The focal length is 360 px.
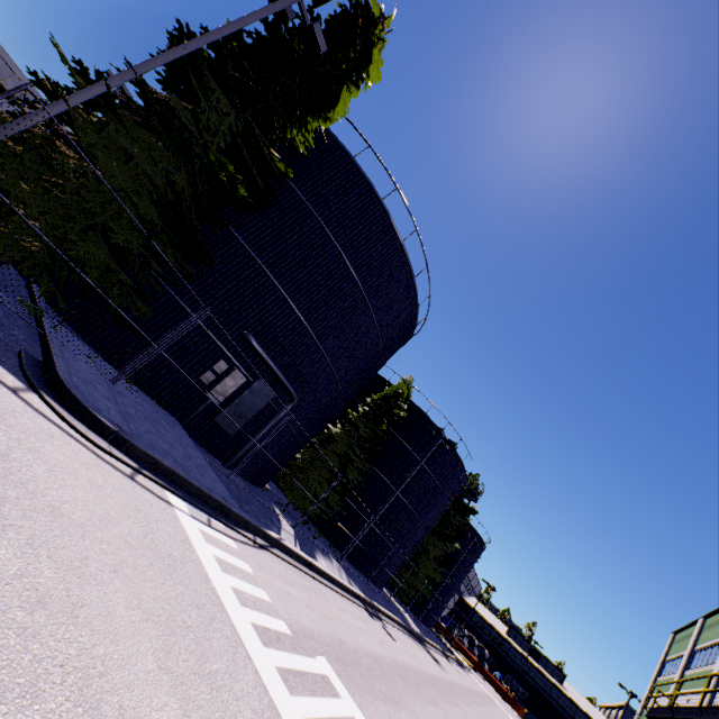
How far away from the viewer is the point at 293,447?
708 inches

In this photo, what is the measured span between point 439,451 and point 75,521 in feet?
93.9

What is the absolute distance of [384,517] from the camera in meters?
27.8

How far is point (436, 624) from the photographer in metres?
66.2

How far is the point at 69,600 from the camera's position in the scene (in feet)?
9.52

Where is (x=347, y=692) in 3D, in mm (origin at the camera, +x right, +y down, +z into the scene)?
(-204, 5751, 6207)

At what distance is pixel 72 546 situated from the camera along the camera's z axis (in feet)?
11.3

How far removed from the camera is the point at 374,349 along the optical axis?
18.6 metres

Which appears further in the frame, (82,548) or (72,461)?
(72,461)

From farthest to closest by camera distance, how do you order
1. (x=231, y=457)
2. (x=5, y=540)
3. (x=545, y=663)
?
(x=545, y=663), (x=231, y=457), (x=5, y=540)

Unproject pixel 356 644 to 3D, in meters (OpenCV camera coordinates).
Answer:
(-0.07, 7.44, 9.39)

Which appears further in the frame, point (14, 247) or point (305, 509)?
point (305, 509)

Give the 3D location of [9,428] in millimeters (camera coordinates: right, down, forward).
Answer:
(-4072, 804, 4184)

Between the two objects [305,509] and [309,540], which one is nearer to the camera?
[309,540]

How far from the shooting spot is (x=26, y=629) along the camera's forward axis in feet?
7.93

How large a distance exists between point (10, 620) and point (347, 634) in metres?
9.20

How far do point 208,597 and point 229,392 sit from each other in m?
9.02

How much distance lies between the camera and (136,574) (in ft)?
12.9

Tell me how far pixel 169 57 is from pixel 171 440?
8864 millimetres

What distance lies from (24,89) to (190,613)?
8.78 metres

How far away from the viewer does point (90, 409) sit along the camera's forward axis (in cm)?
602

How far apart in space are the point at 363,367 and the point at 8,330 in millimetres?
13957

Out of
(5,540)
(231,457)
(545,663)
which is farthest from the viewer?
(545,663)
